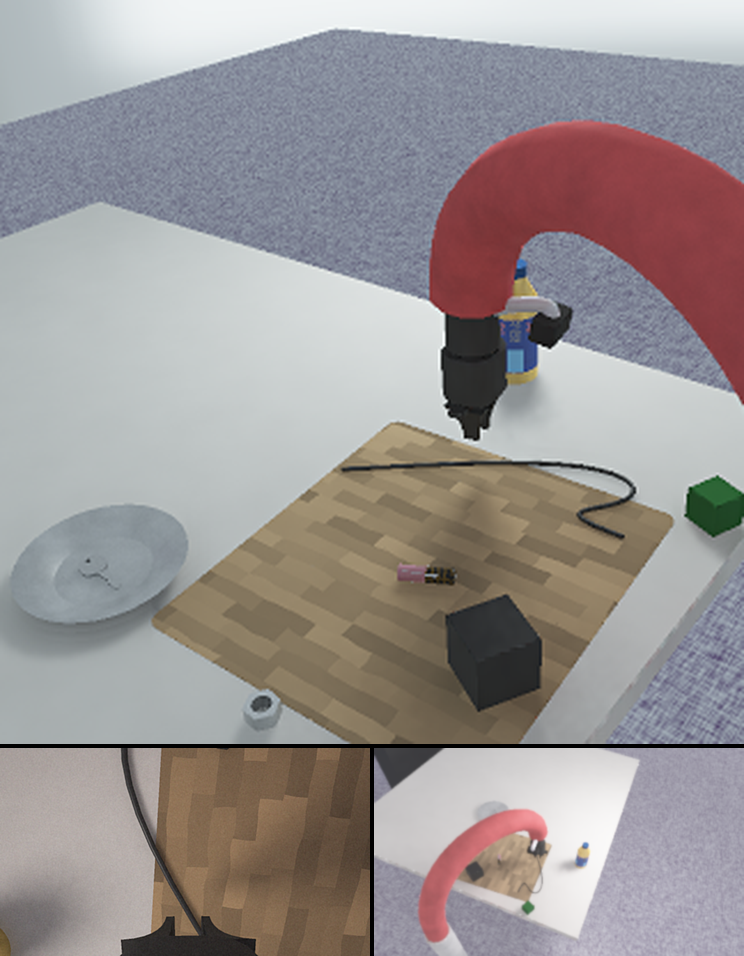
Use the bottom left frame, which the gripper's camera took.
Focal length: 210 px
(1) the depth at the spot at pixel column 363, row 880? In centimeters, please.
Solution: About 17.5 centimeters.
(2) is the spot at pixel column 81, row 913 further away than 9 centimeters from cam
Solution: Yep.
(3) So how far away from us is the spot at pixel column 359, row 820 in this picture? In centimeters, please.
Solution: About 16.6 centimeters.
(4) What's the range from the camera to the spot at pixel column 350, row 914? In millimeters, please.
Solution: About 181 millimeters.
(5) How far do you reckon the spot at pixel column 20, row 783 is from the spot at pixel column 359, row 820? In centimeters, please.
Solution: About 26.8 centimeters.
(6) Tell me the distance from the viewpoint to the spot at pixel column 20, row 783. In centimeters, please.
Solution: About 16.9 centimeters.
